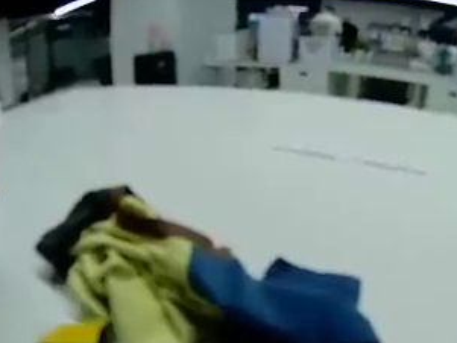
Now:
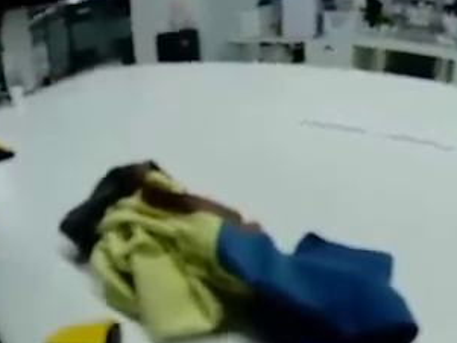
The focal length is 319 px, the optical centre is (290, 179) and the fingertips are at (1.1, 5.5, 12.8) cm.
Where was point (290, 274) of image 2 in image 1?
[259, 297]
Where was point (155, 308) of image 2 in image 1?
[129, 330]
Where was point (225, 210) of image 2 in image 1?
[196, 235]
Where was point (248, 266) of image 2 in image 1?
[219, 290]
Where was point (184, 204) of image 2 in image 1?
[157, 229]
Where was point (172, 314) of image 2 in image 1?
[145, 336]
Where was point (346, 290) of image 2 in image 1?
[314, 314]
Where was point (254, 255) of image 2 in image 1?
[225, 279]
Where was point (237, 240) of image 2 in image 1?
[208, 264]
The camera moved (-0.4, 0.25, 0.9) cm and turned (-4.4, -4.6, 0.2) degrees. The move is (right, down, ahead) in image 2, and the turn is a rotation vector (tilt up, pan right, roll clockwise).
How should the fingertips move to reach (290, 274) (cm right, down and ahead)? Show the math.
Same point in image 1: (259, 297)
Lens distortion: small
Without the rotation = (259, 297) rotated by (4.4, 4.6, -0.2) degrees = (286, 269)
Parallax in y = 269 - 274 = -5 px, too small to triangulate
Depth by eye ≈ 20.1 cm
Right of the camera = (x - centre x) · depth / focal length = (290 - 290) · 20.1 / 319 = 0.0 cm
Down from the camera = (y - centre y) · depth / focal length = (274 - 179) · 20.1 / 319 = 6.0 cm
Offset = (right, down, depth) - fingertips = (0.0, 6.0, 20.1) - (1.1, 5.5, 12.8) = (-1.1, 0.5, 7.3) cm
If I closed now, would that point be between the fingertips? no
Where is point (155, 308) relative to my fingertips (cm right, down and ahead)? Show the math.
Same point in image 1: (129, 330)
Lens distortion: too large to triangulate
Depth by eye ≈ 20.5 cm
Right of the camera ≈ -9.9 cm
Down from the camera ≈ 9.5 cm
Offset = (right, down, depth) - fingertips = (-9.9, 9.5, 20.5) - (1.1, 5.5, 12.8) = (-11.0, 4.0, 7.7) cm
If I closed now, would that point be between the fingertips? no
